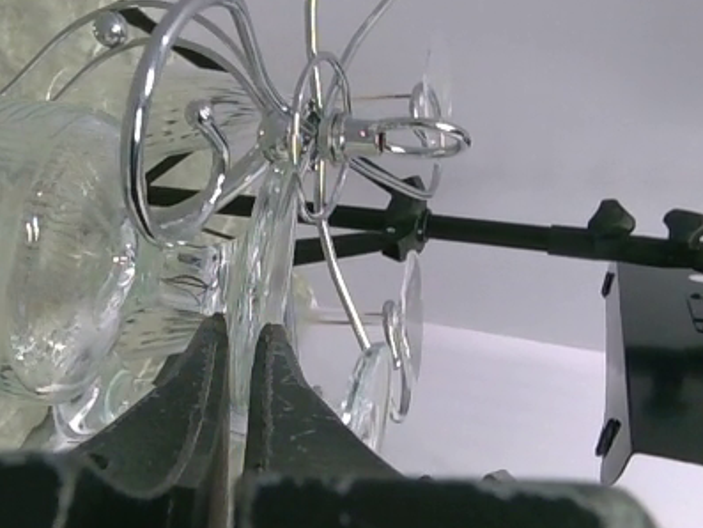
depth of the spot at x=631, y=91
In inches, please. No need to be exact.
Roughly 25 in.
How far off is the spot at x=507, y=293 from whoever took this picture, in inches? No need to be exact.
Roughly 40 in.
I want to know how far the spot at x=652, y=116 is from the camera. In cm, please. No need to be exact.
Roughly 66 cm.
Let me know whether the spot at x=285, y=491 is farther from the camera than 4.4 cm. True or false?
False.
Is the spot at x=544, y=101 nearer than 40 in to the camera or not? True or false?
True.
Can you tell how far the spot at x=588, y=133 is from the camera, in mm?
Roughly 698 mm.
